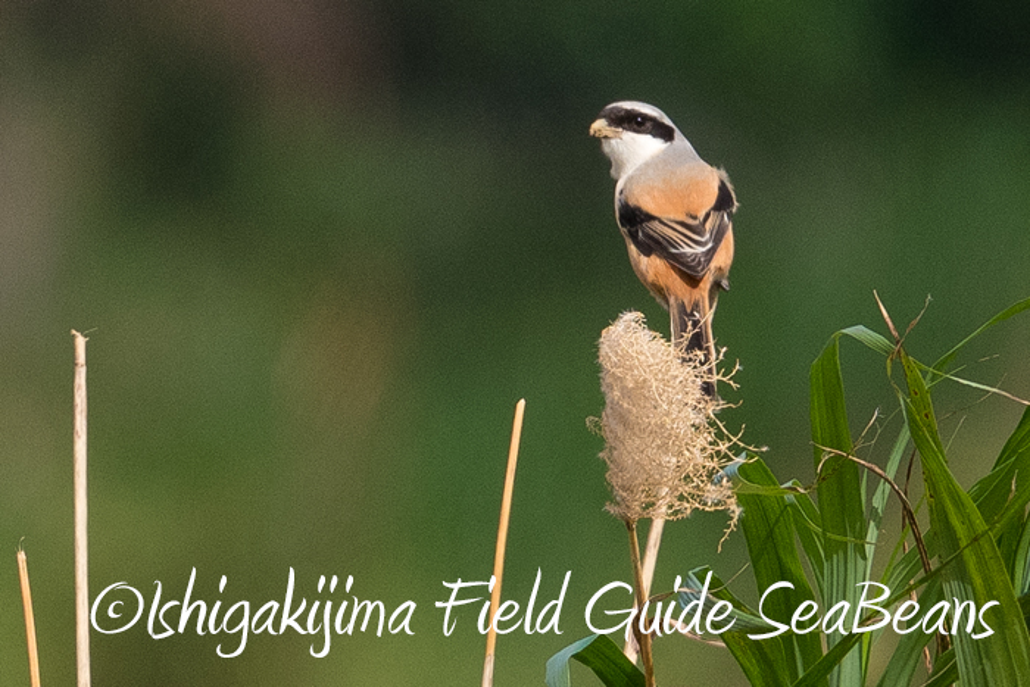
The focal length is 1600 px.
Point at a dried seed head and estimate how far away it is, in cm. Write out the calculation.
Pixel: (659, 427)
Edge pixels: (627, 312), (684, 517)
Size in pixels = sqrt((684 - 627)^2 + (517 - 312)^2) = 213 px
Real size ≈ 11.1 cm
Distance = focal length * real size / size in pixels = 1600 * 11.1 / 213 = 83.4 cm
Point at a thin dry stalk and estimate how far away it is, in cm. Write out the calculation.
Pixel: (648, 574)
Edge pixels: (630, 659), (659, 518)
Size in pixels = sqrt((659 - 630)^2 + (659 - 518)^2) = 144 px
Real size ≈ 8.2 cm
Distance = focal length * real size / size in pixels = 1600 * 8.2 / 144 = 91.1 cm
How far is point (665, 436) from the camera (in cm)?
83.1
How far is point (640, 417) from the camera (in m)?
0.832
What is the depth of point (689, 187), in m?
1.359
